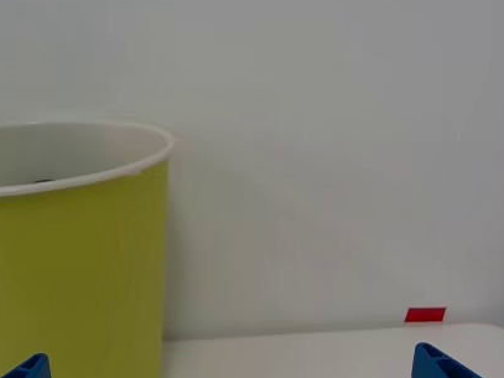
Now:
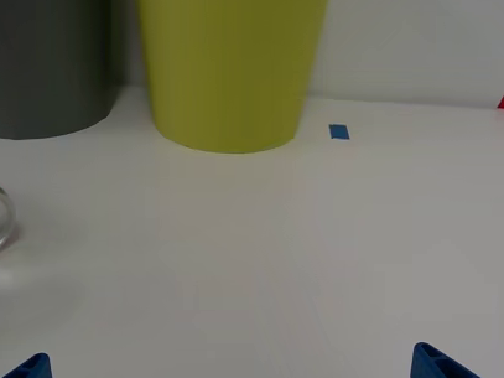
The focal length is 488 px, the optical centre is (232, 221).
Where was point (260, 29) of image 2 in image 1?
[56, 351]
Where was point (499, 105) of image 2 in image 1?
[406, 320]
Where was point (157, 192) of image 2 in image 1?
out of view
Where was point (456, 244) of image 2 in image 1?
out of view
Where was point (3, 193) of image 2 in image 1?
out of view
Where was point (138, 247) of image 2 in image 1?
out of view
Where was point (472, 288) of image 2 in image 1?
out of view
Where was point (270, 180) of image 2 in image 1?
out of view
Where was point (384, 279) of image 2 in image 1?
out of view
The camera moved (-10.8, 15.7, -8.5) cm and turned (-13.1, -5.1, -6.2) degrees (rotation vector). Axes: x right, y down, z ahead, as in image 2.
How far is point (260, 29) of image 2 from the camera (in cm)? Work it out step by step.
In image 1: (56, 351)
Lens distortion: small
Corrected for the turn = (56, 351) rotated by (13.1, 5.1, 6.2) degrees = (102, 219)
Shift in y = 219 − 29 = 190 px
Pixels from centre = 219 − 221 = -2 px
Depth = (focal length × move down − pixels from centre × move ahead) / shift = (488 × 15.7 − (-2) × (-8.5)) / 190 = (7661.6 − 17) / 190 = 7644.6 / 190 = 40.2 cm
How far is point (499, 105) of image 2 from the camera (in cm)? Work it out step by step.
In image 1: (406, 320)
Lens distortion: small
Corrected for the turn = (406, 320) rotated by (13.1, 5.1, 6.2) degrees = (446, 229)
Shift in y = 229 − 105 = 124 px
Pixels from centre = 229 − 221 = 8 px
Depth = (focal length × move down − pixels from centre × move ahead) / shift = (488 × 15.7 − 8 × (-8.5)) / 124 = (7661.6 − (-68)) / 124 = 7729.6 / 124 = 62.3 cm
